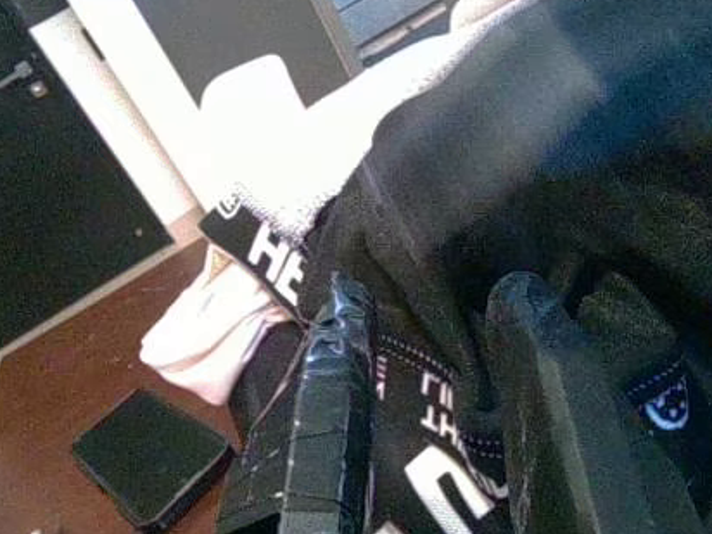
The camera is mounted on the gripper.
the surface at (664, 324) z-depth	14.7 cm
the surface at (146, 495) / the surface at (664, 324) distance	37.1 cm
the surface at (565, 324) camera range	8.7 cm
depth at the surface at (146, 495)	43.7 cm
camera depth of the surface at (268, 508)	6.7 cm
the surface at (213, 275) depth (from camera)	31.0 cm
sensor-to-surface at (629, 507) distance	6.5 cm
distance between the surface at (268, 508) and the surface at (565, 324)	4.3 cm
